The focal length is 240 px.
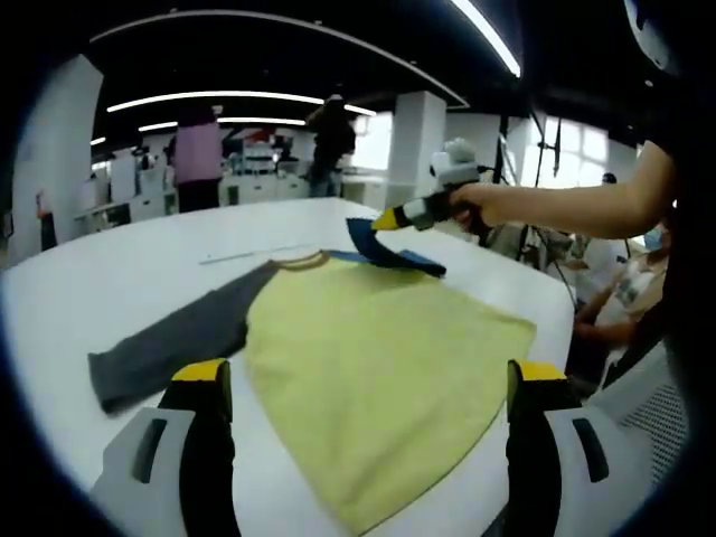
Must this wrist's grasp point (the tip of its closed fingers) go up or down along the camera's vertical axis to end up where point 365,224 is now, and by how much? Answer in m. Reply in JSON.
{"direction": "up", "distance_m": 0.115}

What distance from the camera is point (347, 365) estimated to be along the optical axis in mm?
235

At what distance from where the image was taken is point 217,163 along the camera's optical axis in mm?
1468

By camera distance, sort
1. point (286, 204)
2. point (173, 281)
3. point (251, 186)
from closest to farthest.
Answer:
point (173, 281) < point (286, 204) < point (251, 186)

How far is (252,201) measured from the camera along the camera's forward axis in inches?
83.69

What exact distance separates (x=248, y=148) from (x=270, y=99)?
4.332ft

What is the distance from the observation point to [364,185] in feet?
9.745

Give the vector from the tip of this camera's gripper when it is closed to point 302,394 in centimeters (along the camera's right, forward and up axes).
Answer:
(-5.8, 6.7, -7.2)

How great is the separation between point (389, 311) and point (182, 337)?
0.946 ft

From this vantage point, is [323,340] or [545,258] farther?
[545,258]

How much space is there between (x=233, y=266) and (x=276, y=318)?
19.9 cm

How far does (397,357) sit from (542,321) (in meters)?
0.290

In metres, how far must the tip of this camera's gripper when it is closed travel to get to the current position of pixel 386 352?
0.148

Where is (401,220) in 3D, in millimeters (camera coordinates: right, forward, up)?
(49, 347, 62)

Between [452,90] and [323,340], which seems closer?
[323,340]

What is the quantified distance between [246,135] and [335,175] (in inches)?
151.31

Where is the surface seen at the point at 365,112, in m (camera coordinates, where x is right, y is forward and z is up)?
(-0.063, 5.038, 3.721)

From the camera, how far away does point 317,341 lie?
10.29 inches

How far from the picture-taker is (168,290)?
29.9 centimetres

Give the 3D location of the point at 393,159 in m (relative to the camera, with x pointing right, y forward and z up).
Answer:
(0.522, 4.550, 2.129)

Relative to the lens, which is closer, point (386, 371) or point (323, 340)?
point (386, 371)

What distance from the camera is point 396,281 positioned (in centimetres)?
42.1

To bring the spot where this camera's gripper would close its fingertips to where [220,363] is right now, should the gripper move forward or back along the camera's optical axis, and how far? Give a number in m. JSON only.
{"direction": "back", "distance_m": 0.037}

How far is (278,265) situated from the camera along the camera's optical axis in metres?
0.424

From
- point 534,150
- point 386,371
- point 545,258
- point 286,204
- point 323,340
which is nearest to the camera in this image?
point 386,371

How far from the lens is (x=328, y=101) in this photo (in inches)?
82.67
